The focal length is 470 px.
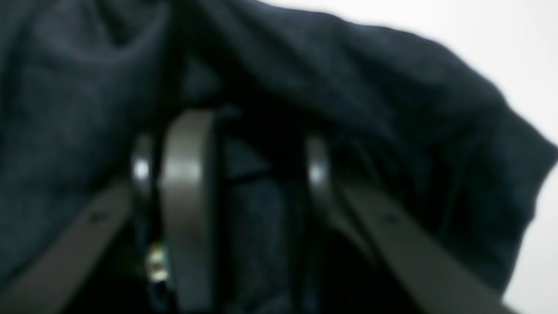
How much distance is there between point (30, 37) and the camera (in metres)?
0.106

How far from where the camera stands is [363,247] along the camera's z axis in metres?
0.087

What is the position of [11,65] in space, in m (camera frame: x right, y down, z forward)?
(-0.062, -0.021, 0.106)

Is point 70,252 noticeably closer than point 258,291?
Yes

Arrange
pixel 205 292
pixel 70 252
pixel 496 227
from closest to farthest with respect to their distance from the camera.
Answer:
pixel 70 252
pixel 205 292
pixel 496 227

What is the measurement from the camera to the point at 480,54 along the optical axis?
0.149 metres

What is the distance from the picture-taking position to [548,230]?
6.57 inches

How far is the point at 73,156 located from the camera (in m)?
0.105

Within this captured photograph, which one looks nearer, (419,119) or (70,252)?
(70,252)

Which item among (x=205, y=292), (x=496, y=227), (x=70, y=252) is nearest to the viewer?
(x=70, y=252)

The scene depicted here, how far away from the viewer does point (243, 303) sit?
11.5cm

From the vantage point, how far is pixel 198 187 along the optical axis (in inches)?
3.60

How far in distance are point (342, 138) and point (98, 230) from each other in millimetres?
63

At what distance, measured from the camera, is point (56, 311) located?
2.43 inches

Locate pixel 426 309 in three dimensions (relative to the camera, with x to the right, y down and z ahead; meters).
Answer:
(0.021, 0.022, 0.067)

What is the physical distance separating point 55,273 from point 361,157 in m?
0.076

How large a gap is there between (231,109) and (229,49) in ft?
0.048

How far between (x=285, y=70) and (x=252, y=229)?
40mm

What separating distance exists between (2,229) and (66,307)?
0.172 ft

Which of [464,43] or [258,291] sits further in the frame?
[464,43]

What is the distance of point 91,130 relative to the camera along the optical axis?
10.5 centimetres

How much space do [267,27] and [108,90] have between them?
0.039 m

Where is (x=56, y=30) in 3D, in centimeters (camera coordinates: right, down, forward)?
(-5.1, -2.9, 10.6)
